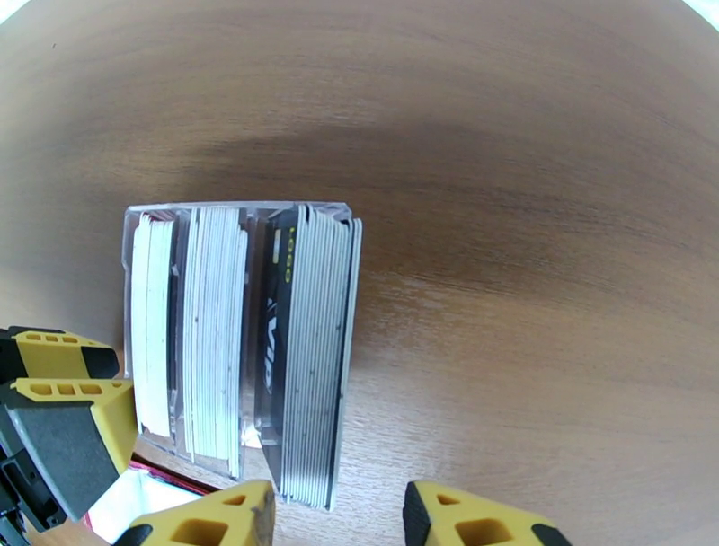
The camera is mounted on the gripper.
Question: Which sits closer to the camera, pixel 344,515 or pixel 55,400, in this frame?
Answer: pixel 55,400

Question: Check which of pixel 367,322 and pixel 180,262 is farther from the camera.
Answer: pixel 367,322

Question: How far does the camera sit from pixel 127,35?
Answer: 17.2 cm

